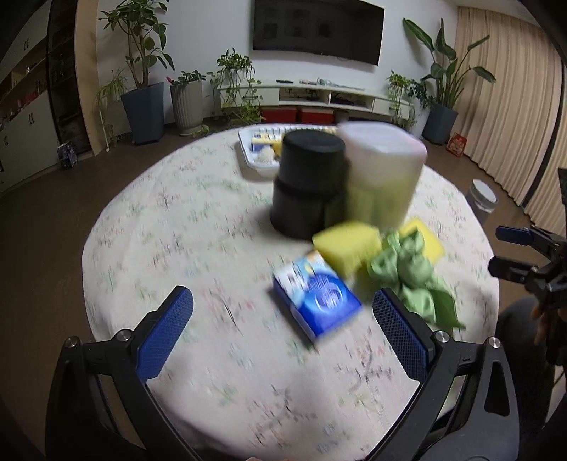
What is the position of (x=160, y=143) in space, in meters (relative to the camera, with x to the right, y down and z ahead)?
(-1.058, -0.729, 1.607)

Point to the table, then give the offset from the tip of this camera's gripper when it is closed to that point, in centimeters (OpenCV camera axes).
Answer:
(184, 227), offset (-12.5, -3.4, 13.4)

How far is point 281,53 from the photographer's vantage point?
160.8 cm

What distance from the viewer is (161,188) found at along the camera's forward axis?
1.071ft

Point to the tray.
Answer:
[252,160]

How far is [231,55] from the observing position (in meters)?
1.403

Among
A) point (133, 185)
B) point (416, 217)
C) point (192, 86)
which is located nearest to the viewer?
point (416, 217)

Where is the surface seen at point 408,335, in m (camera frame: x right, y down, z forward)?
(0.051, 0.044, 0.069)

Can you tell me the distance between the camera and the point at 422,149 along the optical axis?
20.7cm

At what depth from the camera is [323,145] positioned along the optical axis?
0.201 m

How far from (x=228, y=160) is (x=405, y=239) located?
0.341 metres

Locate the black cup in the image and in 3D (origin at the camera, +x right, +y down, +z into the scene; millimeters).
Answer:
(307,184), at (26, -42, 217)

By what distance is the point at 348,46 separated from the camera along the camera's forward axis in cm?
157.0

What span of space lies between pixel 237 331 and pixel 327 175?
6.72 inches

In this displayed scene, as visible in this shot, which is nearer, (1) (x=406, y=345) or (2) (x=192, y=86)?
(1) (x=406, y=345)

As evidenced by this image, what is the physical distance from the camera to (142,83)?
132.0 cm

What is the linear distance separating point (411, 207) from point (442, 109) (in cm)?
252.0

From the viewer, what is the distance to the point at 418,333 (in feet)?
0.217

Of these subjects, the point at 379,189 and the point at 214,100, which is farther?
the point at 214,100

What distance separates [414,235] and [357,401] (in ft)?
0.515
